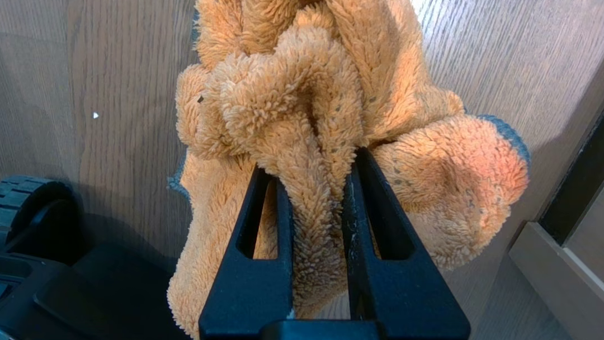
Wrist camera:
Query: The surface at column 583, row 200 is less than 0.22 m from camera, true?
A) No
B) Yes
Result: A) No
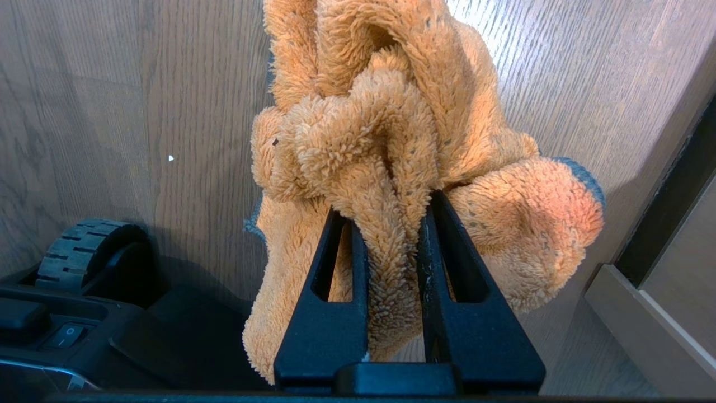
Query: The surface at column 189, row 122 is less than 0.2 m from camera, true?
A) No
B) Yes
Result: A) No
